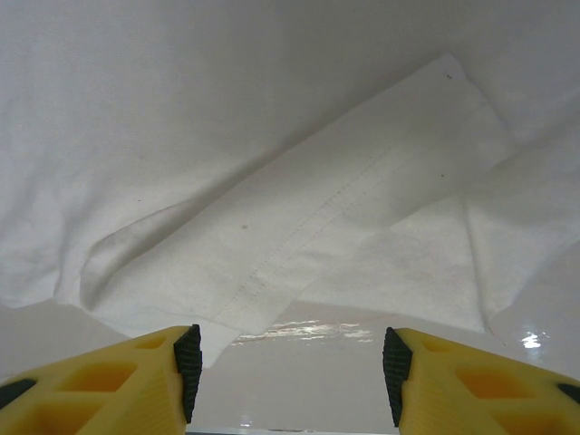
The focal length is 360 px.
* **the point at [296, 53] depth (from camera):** 10.8 cm
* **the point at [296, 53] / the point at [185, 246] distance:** 9.2 cm
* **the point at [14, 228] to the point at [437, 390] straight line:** 19.3 cm
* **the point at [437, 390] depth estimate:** 6.4 cm
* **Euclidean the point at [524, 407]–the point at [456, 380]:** 1.1 cm
